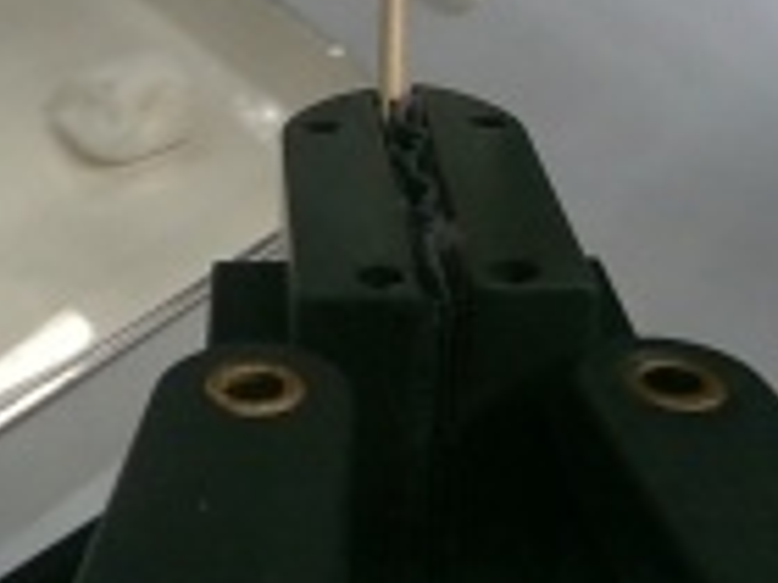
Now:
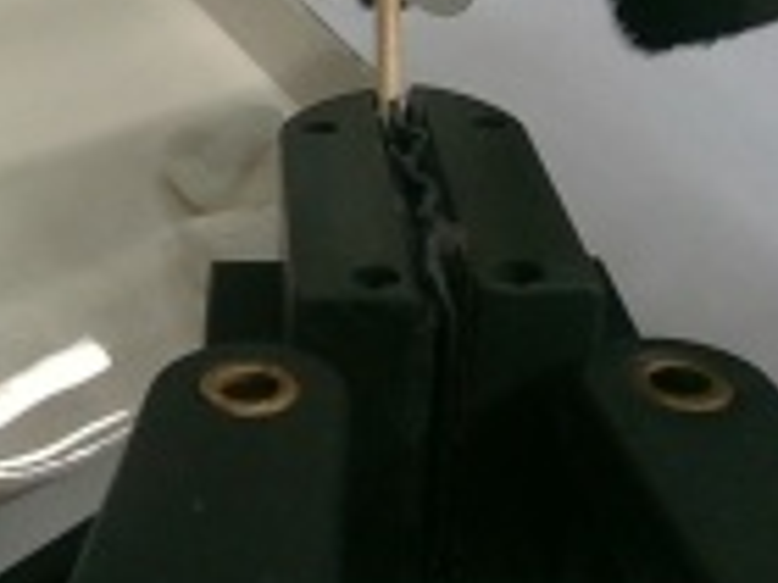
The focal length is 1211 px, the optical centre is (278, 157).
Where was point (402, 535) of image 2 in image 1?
on the gripper
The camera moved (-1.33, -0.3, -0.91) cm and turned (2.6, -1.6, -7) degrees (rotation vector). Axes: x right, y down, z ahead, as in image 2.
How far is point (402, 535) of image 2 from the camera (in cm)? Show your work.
In image 1: it moves with the camera, so can't triangulate
Depth by eye ≈ 7.8 cm
